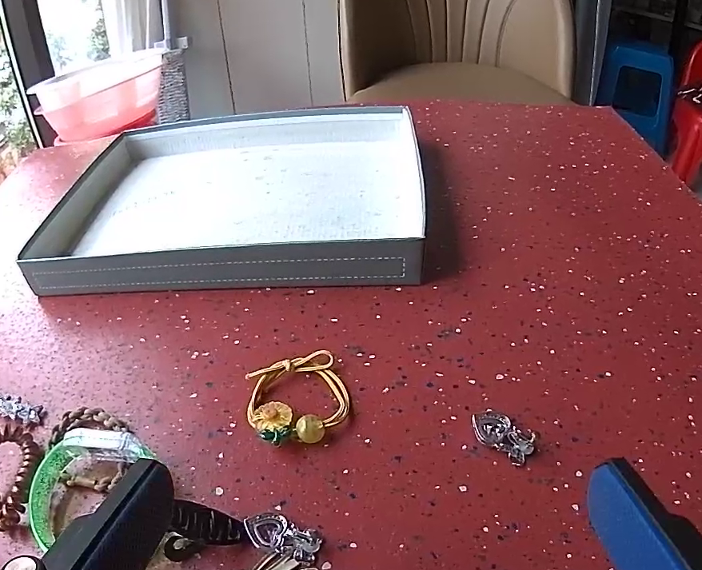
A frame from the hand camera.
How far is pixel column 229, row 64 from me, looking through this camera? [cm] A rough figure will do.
Roughly 158 centimetres.
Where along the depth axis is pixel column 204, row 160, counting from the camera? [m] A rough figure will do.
Roughly 0.45 metres.
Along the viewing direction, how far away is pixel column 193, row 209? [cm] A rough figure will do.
Roughly 38 centimetres.
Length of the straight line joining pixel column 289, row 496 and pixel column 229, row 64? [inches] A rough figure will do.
Roughly 66 inches.
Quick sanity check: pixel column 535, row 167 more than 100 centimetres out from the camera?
No.
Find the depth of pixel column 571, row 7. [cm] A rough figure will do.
Roughly 85 centimetres.
